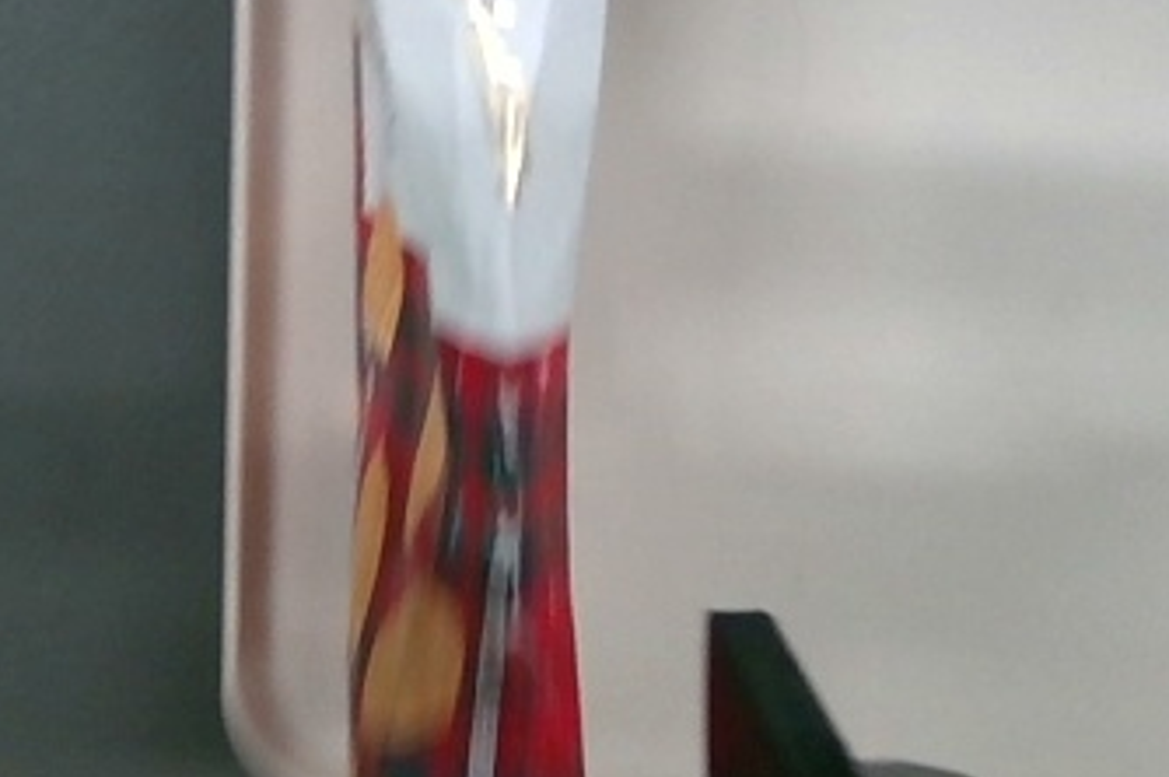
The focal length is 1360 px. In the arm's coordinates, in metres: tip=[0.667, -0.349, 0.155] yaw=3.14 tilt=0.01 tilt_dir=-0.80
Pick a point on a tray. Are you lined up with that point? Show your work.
Tray: pixel (1037, 218)
Spot straight below the gripper: (343, 465)
Error right in the picture ≈ 0.150 m
Error up in the picture ≈ 0.024 m
Picture right, in the arm's axes = (cos(yaw), sin(yaw)) = (cos(3.14), sin(3.14)) = (-1.000, 0.002)
Picture up, in the arm's axes = (-sin(yaw), cos(yaw)) = (-0.002, -1.000)
Move = error right × picture right + error up × picture up = 0.150 × (-1.000, 0.002) + 0.024 × (-0.002, -1.000) = (-0.150, -0.024) m
Goal = tip + move = (0.667, -0.349) + (-0.150, -0.024) = (0.517, -0.373) m
Length of the move = √((-0.150)² + (-0.024)²) = 0.152 m
Lined up (within 0.02 m)? 0.152 ≥ 0.02, so no
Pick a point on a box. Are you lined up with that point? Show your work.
Box: pixel (477, 393)
Spot straight below the gripper: (343, 465)
Error right in the picture ≈ 0.022 m
Error up in the picture ≈ 0.018 m
Picture right, in the arm's axes = (cos(yaw), sin(yaw)) = (cos(3.14), sin(3.14)) = (-1.000, 0.002)
Picture up, in the arm's axes = (-sin(yaw), cos(yaw)) = (-0.002, -1.000)
Move = error right × picture right + error up × picture up = 0.022 × (-1.000, 0.002) + 0.018 × (-0.002, -1.000) = (-0.022, -0.018) m
Goal = tip + move = (0.667, -0.349) + (-0.022, -0.018) = (0.645, -0.367) m
Length of the move = √((-0.022)² + (-0.018)²) = 0.028 m
Lined up (within 0.02 m)? 0.028 ≥ 0.02, so no
